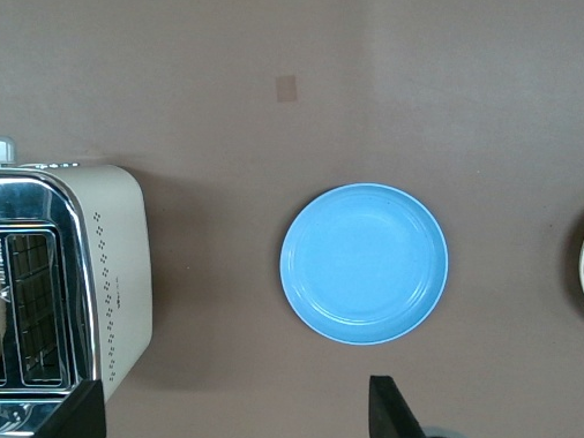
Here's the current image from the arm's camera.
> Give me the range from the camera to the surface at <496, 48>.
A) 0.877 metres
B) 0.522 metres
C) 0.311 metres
B)
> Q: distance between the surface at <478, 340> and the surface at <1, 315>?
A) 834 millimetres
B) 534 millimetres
B)
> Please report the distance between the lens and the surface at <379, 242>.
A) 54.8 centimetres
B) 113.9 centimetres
A)
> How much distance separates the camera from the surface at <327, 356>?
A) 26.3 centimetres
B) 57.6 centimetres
B)
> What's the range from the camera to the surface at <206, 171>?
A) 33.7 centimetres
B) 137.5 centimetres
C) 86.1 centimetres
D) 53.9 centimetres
D)
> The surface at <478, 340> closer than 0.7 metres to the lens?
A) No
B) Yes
B)
